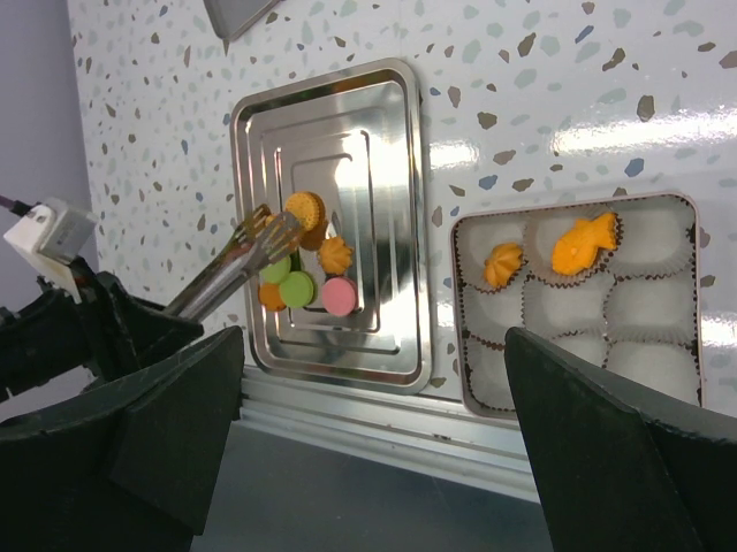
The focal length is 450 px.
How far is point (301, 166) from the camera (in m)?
0.529
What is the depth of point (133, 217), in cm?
70.6
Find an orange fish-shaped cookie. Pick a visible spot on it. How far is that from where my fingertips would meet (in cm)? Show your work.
Where the fingertips would meet: pixel (373, 337), depth ≈ 14.9 cm
Orange fish-shaped cookie: pixel (577, 247), depth ≈ 36.4 cm
Ahead = object depth - fingertip depth = 36.4 - 14.9 = 21.5 cm
Right of the fingertips ≈ 16.3 cm
Down from the fingertips ≈ -4.6 cm
Straight-line distance = sqrt(ahead^2 + right^2 + down^2) = sqrt(21.5^2 + 16.3^2 + (-4.6)^2) = 27.4 cm
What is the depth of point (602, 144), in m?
0.372
